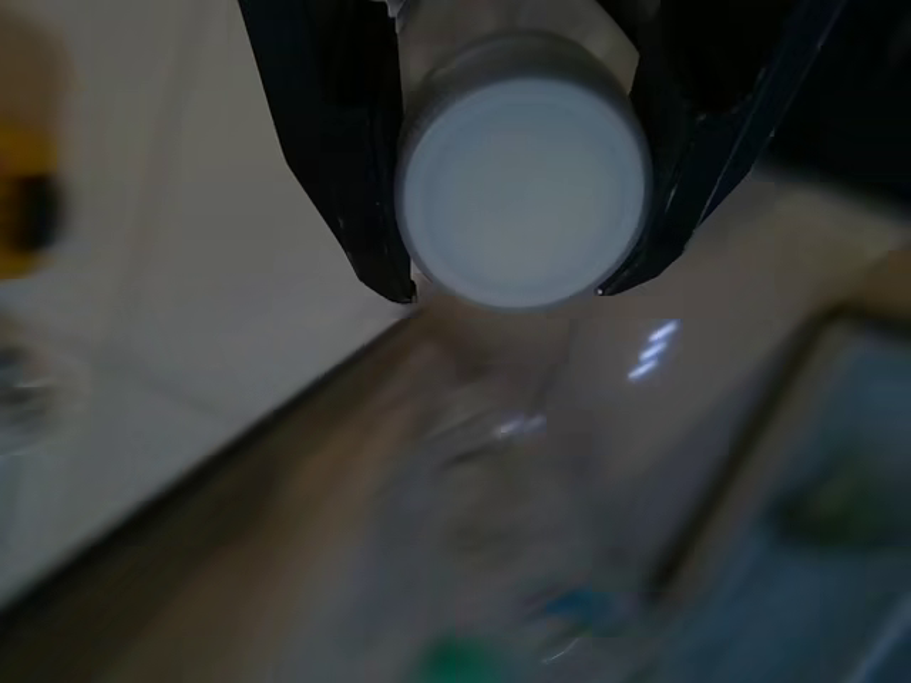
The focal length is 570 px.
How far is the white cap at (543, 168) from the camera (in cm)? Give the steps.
Actual size ≈ 3.3 cm
Opposite edges: (397, 168), (651, 168)
Size in the image = 651 - 397 = 254 px
Distance from the camera = focal length · actual size / size in the image = 570 · 3.3 / 254 = 7.4 cm
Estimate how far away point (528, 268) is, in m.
0.08
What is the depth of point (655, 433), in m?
0.79
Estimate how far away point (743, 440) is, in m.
0.79
